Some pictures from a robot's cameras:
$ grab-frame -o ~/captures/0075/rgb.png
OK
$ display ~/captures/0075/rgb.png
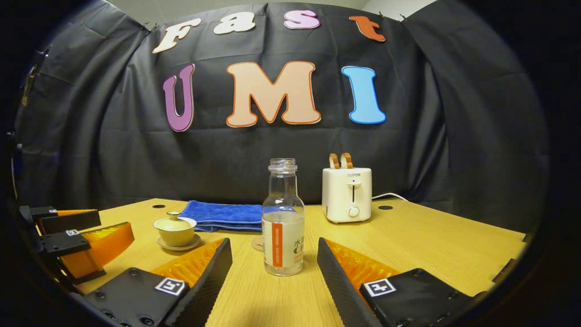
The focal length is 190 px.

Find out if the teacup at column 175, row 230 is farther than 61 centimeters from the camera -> No
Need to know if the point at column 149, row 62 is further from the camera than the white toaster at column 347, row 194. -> Yes
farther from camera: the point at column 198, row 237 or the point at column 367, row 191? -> point at column 367, row 191
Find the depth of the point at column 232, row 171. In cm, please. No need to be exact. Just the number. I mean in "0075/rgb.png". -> 69
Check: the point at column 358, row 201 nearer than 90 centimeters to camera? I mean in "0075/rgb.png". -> Yes
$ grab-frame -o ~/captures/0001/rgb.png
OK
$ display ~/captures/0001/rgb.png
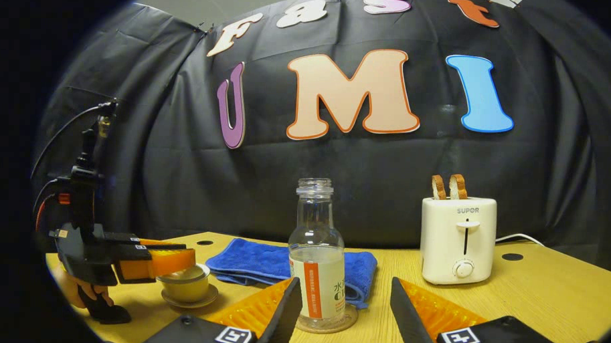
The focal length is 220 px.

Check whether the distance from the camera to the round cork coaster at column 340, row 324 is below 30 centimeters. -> Yes
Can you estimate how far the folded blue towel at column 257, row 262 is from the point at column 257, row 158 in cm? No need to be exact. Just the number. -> 38
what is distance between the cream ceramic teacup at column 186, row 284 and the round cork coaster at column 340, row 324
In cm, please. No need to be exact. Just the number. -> 21
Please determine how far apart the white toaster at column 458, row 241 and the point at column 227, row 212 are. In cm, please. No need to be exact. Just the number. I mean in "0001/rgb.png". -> 72
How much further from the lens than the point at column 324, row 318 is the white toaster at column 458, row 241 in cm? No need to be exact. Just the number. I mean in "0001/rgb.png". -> 5
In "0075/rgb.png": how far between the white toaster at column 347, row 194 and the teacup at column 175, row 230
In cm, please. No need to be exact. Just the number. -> 40
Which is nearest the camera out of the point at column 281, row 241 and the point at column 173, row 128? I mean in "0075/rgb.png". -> point at column 281, row 241
